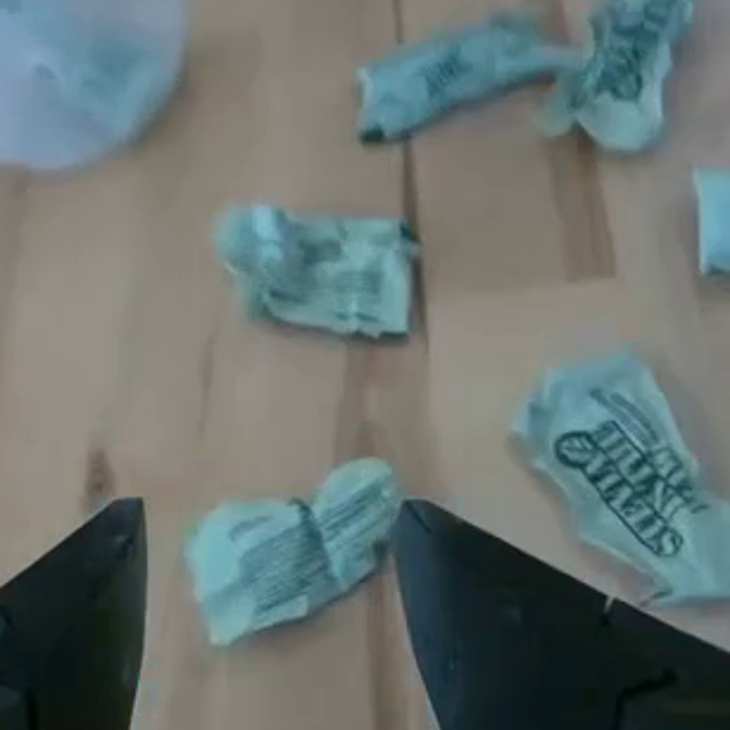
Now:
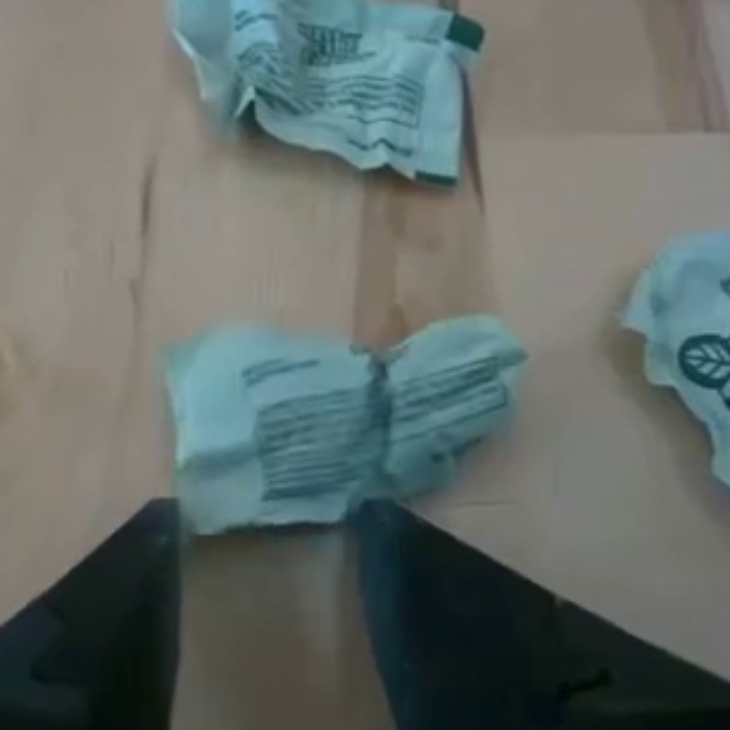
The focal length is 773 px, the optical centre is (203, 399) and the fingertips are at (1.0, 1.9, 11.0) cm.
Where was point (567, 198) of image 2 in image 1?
[488, 339]
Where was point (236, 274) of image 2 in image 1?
[262, 411]
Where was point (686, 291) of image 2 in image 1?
[560, 401]
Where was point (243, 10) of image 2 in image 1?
[262, 239]
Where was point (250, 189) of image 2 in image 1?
[276, 350]
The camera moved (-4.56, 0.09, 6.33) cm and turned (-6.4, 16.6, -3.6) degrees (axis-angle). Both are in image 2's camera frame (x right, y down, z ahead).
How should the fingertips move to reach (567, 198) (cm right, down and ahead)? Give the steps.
In image 1: (488, 339)
Lens distortion: small
Without the rotation = (488, 339) rotated by (6.4, -16.6, 3.6) degrees = (260, 267)
Disparity in x = 260 - 567 = -307 px
Pixels from centre = 260 - 203 = 57 px
Depth = (focal length * move right - pixels from centre * move ahead) / disparity = (773 * (-4.56) - 57 * 6.33) / (-307) = (-3524.88 - 360.81) / (-307) = -3885.69 / (-307) = 12.7 cm
Right of the camera = (x - centre x) * depth / focal length = (567 - 203) * 12.7 / 773 = 6.0 cm
Down from the camera = (y - centre y) * depth / focal length = (198 - 399) * 12.7 / 773 = -3.3 cm
From the fingertips = (right, down, depth) - fingertips = (6.0, -3.3, 12.7) - (1.0, 1.9, 11.0) = (5.0, -5.2, 1.7) cm
Is that point where the fingertips would close? no
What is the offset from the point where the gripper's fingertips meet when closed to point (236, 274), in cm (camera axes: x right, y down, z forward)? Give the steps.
In image 1: (262, 411)
Lens distortion: small
Without the rotation = (262, 411) rotated by (6.4, -16.6, 3.6) degrees = (37, 320)
Disparity in x = 37 - 236 = -199 px
Pixels from centre = 37 - 203 = -166 px
Depth = (focal length * move right - pixels from centre * move ahead) / disparity = (773 * (-4.56) - (-166) * 6.33) / (-199) = (-3524.88 - (-1050.78)) / (-199) = -2474.1 / (-199) = 12.4 cm
Right of the camera = (x - centre x) * depth / focal length = (236 - 203) * 12.4 / 773 = 0.5 cm
Down from the camera = (y - centre y) * depth / focal length = (274 - 399) * 12.4 / 773 = -2.0 cm
From the fingertips = (right, down, depth) - fingertips = (0.5, -2.0, 12.4) - (1.0, 1.9, 11.0) = (-0.5, -3.9, 1.4) cm
Is that point where the fingertips would close? no
